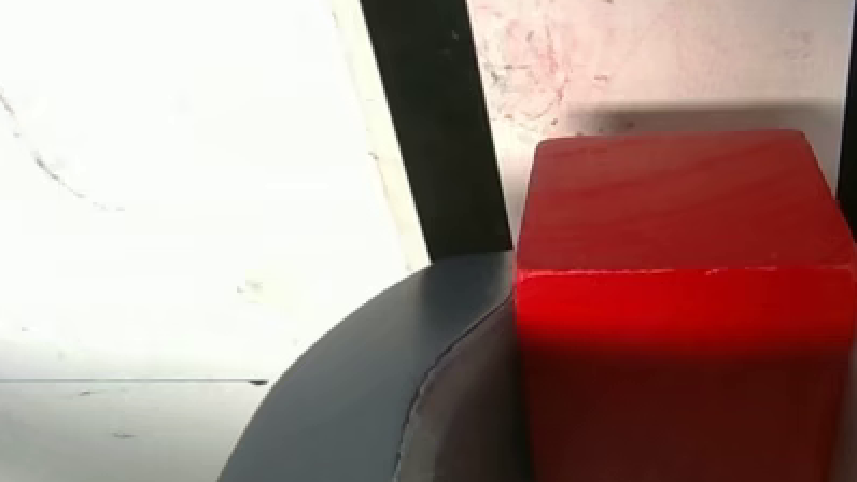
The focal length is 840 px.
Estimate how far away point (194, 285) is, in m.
0.189
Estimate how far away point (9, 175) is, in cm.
17.5
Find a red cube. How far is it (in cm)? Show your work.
Position in the image: (690, 285)
Edge pixels: (517, 321), (855, 321)
Size in the image = 855 − 517 = 338 px
Real size ≈ 3.9 cm
Distance = focal length × real size ÷ size in the image = 840 × 3.9 ÷ 338 = 9.7 cm
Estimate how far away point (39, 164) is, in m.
0.172
